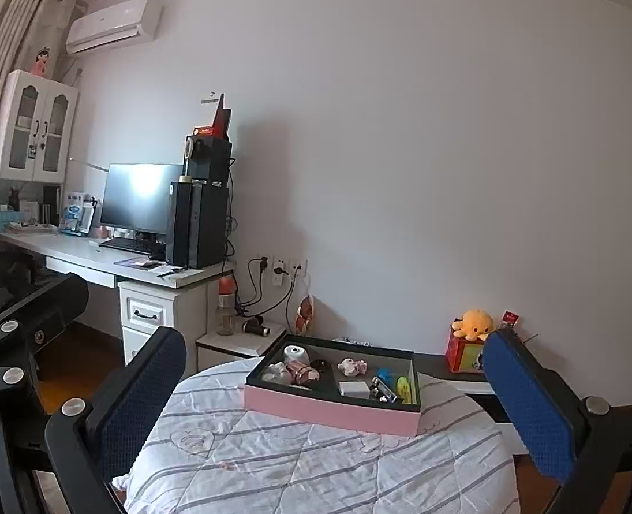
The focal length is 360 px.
In three-dimensional space, how far apart are pixel column 478, row 89 and pixel column 187, row 148?
a. 0.32 m b. 0.66 m c. 0.16 m d. 1.36 m
d
Find the depth of pixel column 530, row 344.
a. 2.35 m b. 1.48 m
b
So how far away from us is pixel column 380, row 475 in this picture?
a. 0.39 m b. 0.25 m
a
